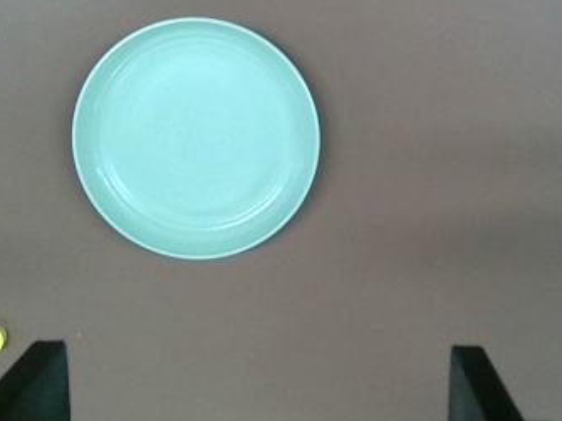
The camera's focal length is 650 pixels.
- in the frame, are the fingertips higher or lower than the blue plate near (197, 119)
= lower
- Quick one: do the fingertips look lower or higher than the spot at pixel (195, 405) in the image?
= higher
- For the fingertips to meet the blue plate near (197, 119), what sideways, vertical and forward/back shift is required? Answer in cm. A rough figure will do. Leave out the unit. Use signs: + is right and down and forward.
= -8, -2, 38
